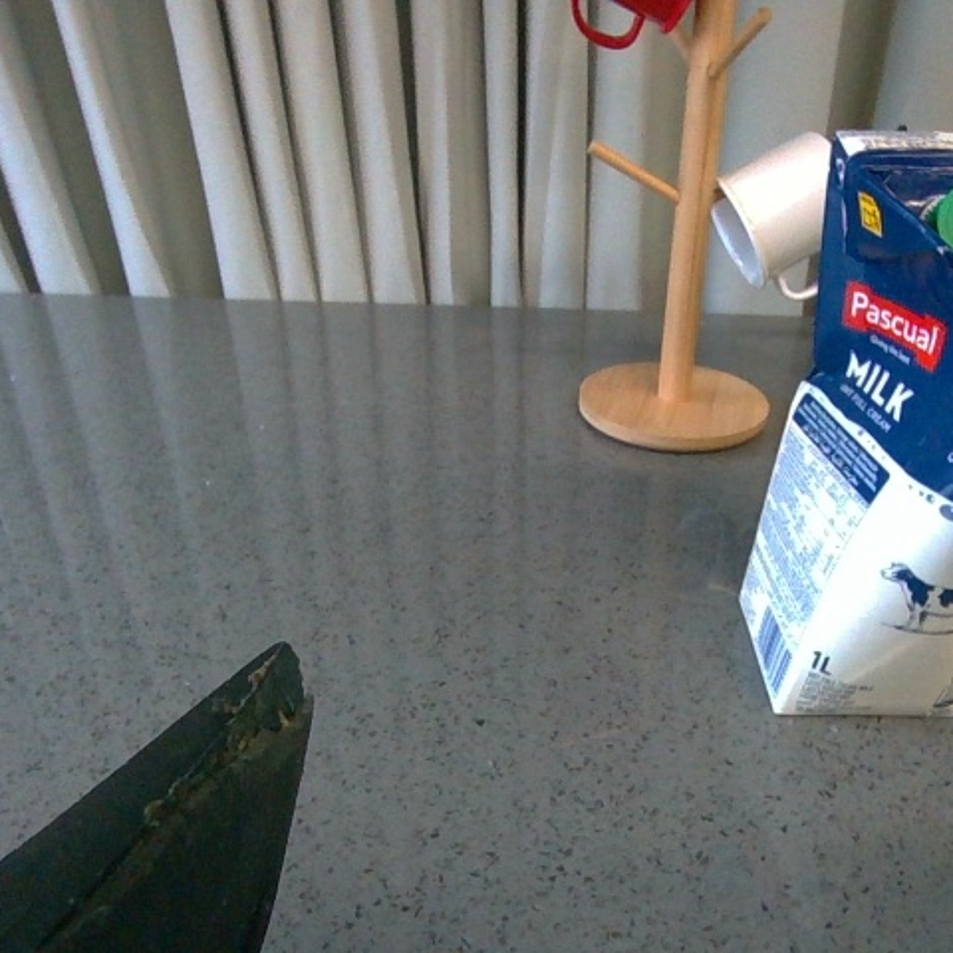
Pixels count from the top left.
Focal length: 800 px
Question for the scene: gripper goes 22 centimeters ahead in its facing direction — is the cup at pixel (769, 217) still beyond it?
Yes.

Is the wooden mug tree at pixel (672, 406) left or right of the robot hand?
Right.

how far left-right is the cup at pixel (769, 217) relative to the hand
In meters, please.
Right by 0.116 meters.

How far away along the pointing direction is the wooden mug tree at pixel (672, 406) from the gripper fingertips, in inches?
Approximately 15.9 inches.

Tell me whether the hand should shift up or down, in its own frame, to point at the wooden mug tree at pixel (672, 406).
Down.

